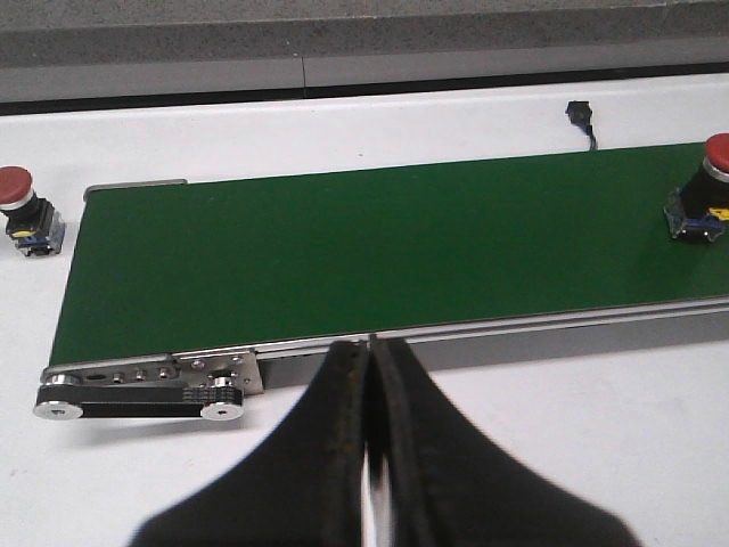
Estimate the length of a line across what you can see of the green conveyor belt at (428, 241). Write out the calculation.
Physical span ≈ 43.4 cm
Endpoints: (69, 278), (663, 218)
Span in the image = √((663 - 69)² + (278 - 218)²) = 597 px
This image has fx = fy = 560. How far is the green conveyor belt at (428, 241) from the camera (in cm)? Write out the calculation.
Depth = focal length · physical span / span in the image = 560 · 43.4 / 597 = 40.7 cm
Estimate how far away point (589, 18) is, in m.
0.563
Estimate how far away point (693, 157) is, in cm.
46.5
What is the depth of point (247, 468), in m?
0.069
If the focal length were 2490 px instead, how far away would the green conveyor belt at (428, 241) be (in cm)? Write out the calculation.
Depth = focal length · physical span / span in the image = 2490 · 43.4 / 597 = 181.0 cm
